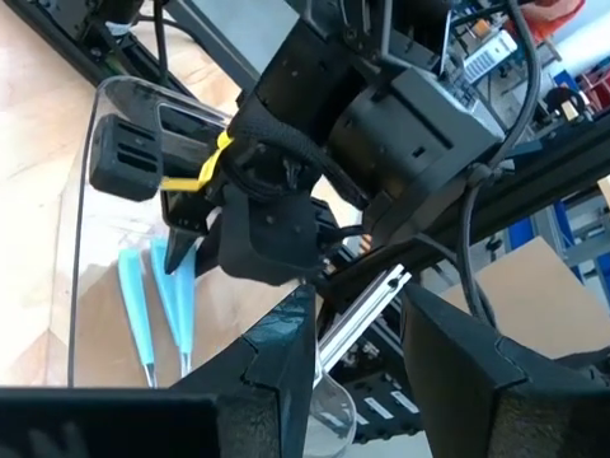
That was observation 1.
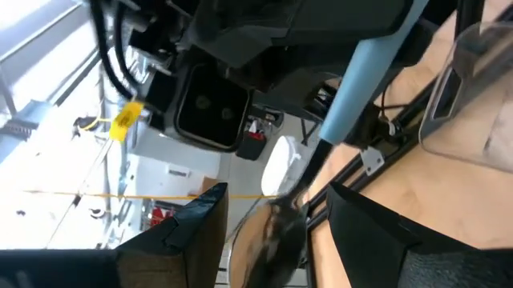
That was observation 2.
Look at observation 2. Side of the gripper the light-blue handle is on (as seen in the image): right
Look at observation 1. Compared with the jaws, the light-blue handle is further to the left in the image.
